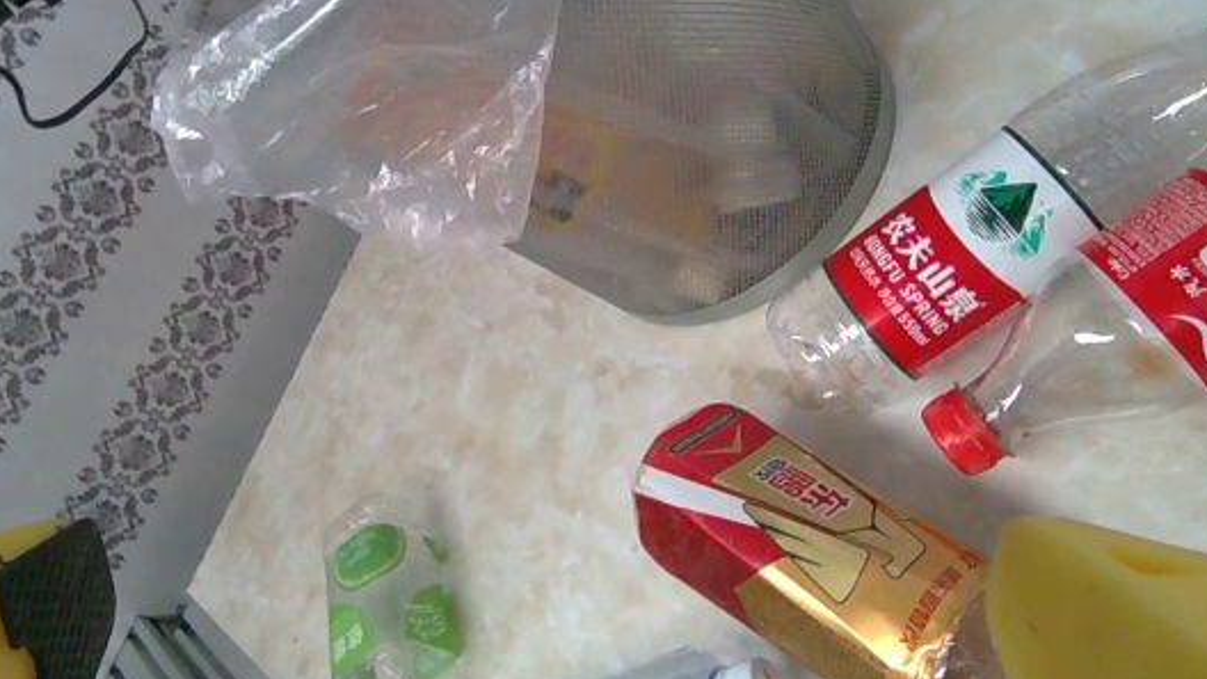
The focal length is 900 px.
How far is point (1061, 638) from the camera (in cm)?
8.2
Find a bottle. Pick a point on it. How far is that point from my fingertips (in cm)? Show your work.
Where the fingertips would meet: at (550, 564), depth ≈ 9.3 cm
Bottle: at (1155, 316), depth ≈ 28.4 cm
Forward = object depth - fingertip depth = 28.4 - 9.3 = 19.1 cm
Right of the fingertips ≈ 19.4 cm
Down from the fingertips ≈ -0.6 cm
Distance = √(forward² + right² + down²) = √(19.1² + 19.4² + (-0.6)²) = 27.2 cm
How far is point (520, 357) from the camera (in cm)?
58.7
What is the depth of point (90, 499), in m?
0.75
